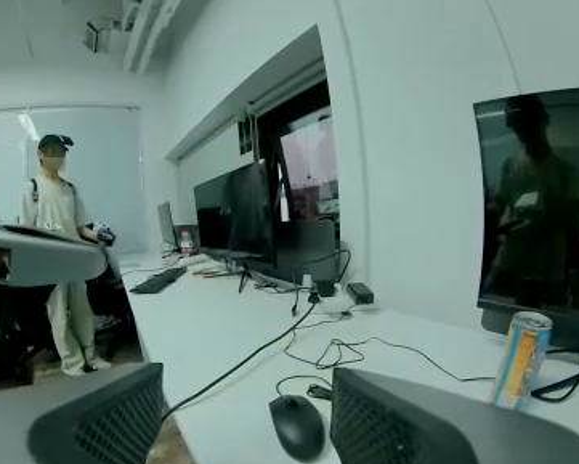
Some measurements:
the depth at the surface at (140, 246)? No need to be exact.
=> 88 in
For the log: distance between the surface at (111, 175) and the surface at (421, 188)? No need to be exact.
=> 103 in
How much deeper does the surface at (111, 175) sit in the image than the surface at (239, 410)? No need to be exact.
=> 68 in
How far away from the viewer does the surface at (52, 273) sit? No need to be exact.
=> 5 in
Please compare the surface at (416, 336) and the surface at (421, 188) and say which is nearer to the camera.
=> The surface at (416, 336)
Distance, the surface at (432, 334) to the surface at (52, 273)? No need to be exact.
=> 26 in
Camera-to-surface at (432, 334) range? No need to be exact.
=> 20 in
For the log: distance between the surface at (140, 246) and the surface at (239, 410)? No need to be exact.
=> 97 in
